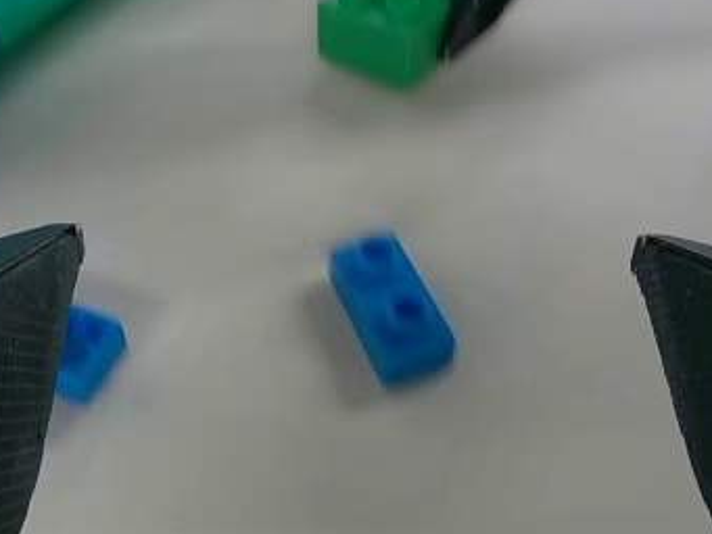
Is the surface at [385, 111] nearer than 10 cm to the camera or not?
No.
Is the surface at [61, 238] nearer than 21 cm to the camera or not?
Yes.
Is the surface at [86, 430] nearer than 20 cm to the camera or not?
Yes.
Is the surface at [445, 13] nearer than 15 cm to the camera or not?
No.
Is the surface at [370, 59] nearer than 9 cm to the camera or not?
No.
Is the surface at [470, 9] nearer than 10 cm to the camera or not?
No.
